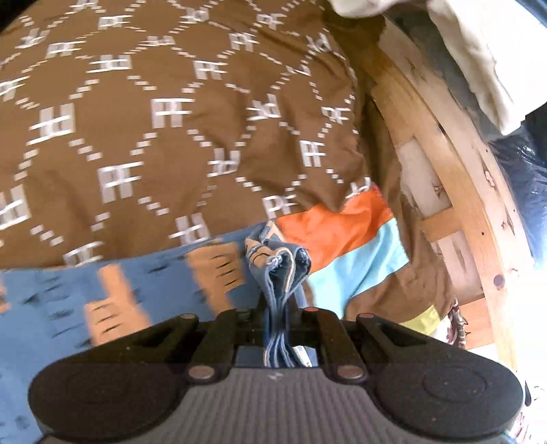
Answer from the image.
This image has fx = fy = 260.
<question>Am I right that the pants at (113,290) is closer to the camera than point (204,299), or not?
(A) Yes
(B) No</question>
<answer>(A)</answer>
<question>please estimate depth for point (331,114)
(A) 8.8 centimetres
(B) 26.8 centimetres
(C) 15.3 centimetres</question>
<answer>(B)</answer>
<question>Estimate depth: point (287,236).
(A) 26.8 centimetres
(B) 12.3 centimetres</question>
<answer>(A)</answer>
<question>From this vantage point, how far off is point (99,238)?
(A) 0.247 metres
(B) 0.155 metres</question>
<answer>(B)</answer>
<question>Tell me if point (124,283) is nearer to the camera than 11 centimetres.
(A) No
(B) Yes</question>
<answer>(A)</answer>
